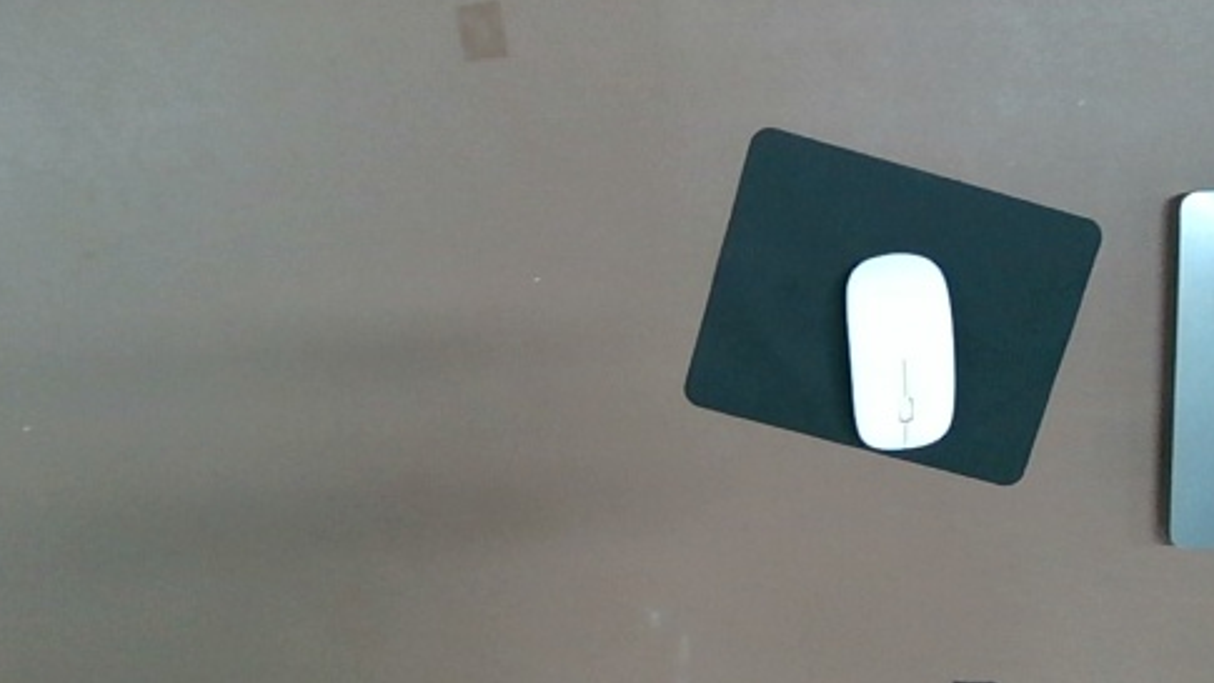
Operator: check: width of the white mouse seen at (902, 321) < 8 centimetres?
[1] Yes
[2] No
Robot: 1
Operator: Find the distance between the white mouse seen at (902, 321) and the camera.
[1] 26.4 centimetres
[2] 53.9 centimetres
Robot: 2
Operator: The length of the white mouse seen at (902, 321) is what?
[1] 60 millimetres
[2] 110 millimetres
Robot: 2
